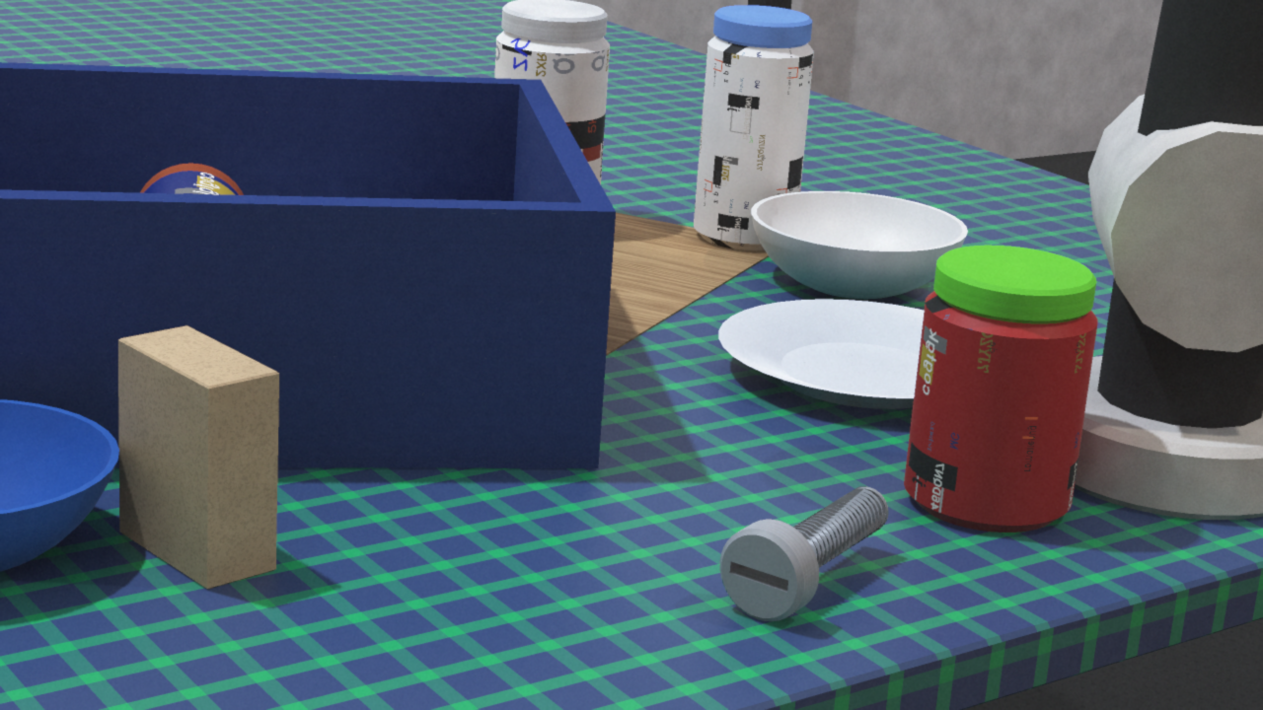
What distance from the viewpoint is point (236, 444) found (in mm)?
848

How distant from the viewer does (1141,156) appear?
97.7 cm

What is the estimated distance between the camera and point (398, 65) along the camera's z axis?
70.18 inches

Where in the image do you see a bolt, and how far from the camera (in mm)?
(792,556), 851 mm

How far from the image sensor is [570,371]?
98.4 cm

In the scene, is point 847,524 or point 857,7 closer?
point 847,524

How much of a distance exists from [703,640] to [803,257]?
43.5 centimetres

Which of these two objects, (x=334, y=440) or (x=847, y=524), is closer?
(x=847, y=524)

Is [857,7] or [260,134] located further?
[857,7]

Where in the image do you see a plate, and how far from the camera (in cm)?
[833, 349], 117.3 cm

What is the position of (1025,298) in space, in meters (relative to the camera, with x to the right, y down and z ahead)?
(0.164, -0.024, 0.928)

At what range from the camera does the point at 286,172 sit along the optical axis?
1185 millimetres

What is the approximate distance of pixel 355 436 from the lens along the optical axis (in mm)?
978

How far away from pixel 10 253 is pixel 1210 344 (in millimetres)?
517

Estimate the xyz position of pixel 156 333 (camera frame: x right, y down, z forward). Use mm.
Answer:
(-189, -8, 884)

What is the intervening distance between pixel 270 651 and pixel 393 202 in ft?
0.732

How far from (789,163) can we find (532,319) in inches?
15.67

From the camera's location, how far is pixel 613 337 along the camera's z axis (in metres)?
1.176

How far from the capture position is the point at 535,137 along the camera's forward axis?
1.125 metres
